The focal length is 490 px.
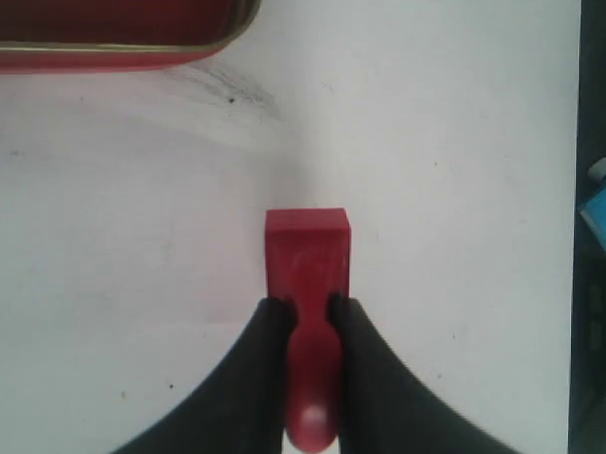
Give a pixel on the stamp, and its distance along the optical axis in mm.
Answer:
[305,255], 113 mm

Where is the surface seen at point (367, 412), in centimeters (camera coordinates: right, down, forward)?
(0.9, 2.7, 7.3)

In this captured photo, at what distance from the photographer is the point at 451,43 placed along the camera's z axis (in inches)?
8.63

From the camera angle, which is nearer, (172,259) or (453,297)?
(172,259)

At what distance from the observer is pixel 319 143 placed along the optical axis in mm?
171

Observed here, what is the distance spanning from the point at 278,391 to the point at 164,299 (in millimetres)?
55

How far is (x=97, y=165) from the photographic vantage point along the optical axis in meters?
0.13

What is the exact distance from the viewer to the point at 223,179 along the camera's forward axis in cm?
14.8

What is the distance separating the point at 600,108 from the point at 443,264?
0.27 metres

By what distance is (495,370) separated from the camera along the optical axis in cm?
23.3

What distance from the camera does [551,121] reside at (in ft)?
0.90

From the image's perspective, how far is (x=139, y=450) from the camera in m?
0.06

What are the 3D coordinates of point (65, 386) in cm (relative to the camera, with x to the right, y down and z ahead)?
(-5.7, 3.8, 12.1)

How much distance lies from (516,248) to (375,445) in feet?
0.69

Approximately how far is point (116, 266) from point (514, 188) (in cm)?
19.8

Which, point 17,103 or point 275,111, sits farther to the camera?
point 275,111

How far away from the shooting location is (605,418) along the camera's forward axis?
41.1 cm
